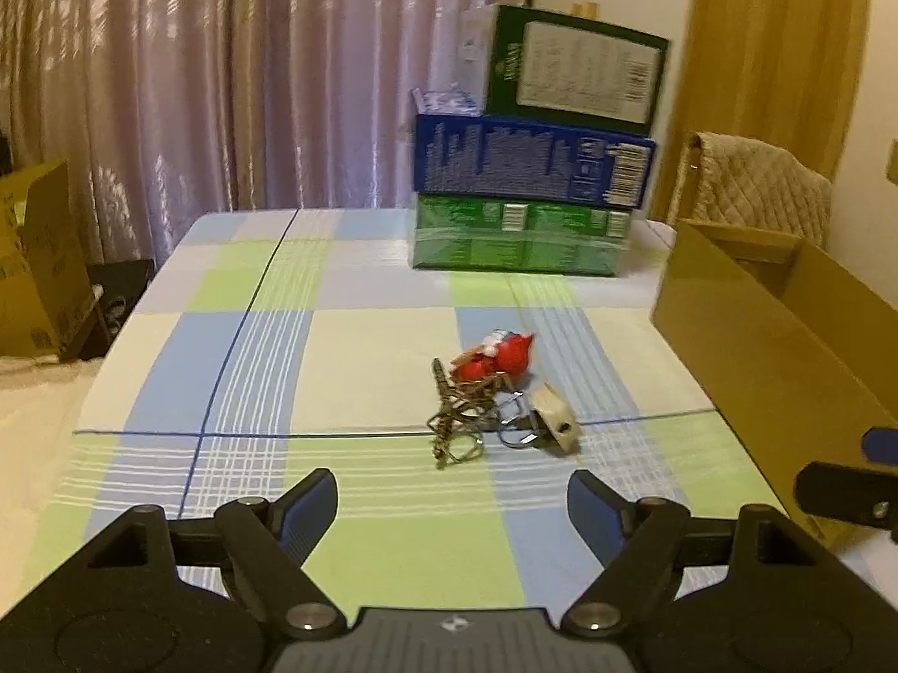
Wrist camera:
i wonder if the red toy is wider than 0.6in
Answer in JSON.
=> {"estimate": true}
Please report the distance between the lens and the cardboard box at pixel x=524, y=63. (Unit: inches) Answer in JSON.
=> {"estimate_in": 16.9}
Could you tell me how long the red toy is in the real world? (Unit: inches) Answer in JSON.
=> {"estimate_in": 2.4}
